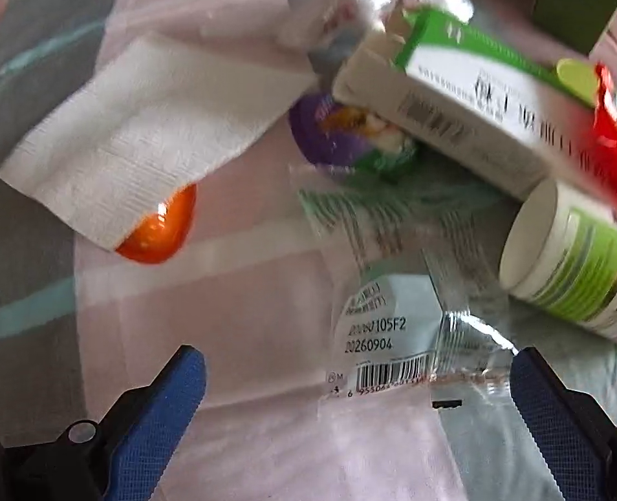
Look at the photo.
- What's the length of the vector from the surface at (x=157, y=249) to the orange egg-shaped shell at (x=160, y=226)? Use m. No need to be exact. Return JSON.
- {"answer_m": 0.01}
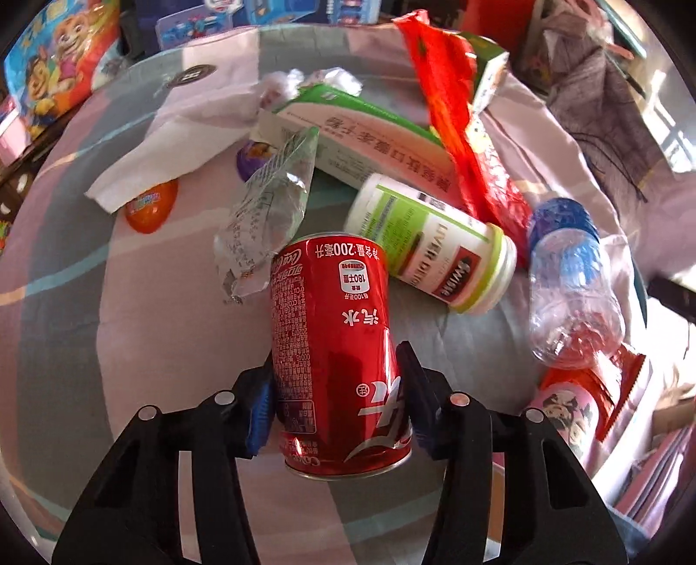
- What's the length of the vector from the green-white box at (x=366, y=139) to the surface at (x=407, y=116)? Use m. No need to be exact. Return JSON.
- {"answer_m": 0.14}
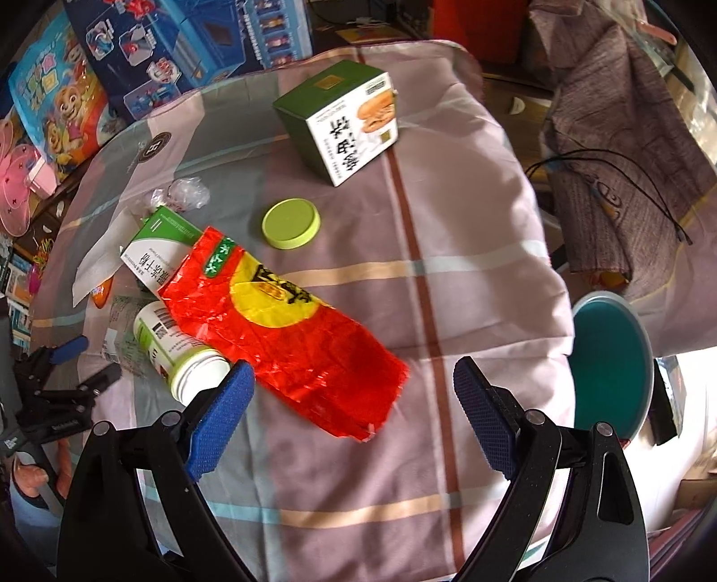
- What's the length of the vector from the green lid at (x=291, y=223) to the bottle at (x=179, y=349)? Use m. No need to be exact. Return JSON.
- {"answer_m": 0.15}
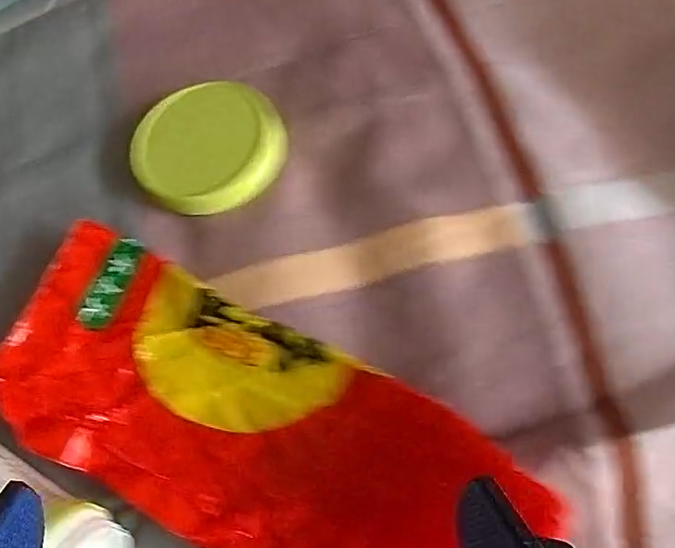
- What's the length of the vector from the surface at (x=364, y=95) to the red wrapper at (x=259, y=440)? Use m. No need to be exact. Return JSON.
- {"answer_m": 0.14}
